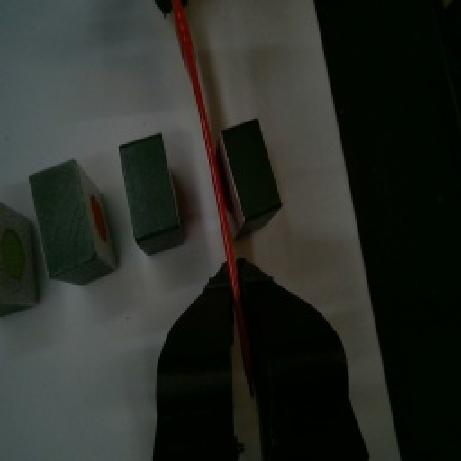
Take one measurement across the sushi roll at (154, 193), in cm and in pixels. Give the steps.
True size ≈ 2.0 cm
Edge pixels: (128, 199), (174, 190)
Apparent size = √((174 - 128)² + (199 - 190)²) = 47 px
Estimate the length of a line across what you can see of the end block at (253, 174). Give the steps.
True size ≈ 1.9 cm
Edge pixels: (228, 181), (271, 170)
Apparent size = √((271 - 228)² + (181 - 170)²) = 44 px
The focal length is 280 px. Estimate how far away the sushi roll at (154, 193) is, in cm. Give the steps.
Depth = focal length × true size / apparent size = 280 × 2.0 / 47 = 11.9 cm
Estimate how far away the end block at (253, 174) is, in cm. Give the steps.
Depth = focal length × true size / apparent size = 280 × 1.9 / 44 = 12.1 cm
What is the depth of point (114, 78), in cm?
16.8
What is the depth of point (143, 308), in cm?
14.8
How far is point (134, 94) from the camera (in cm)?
16.7
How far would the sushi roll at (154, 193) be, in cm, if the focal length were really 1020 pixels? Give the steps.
Depth = focal length × true size / apparent size = 1020 × 2.0 / 47 = 43.4 cm
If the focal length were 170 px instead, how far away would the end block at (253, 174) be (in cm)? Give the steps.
Depth = focal length × true size / apparent size = 170 × 1.9 / 44 = 7.3 cm
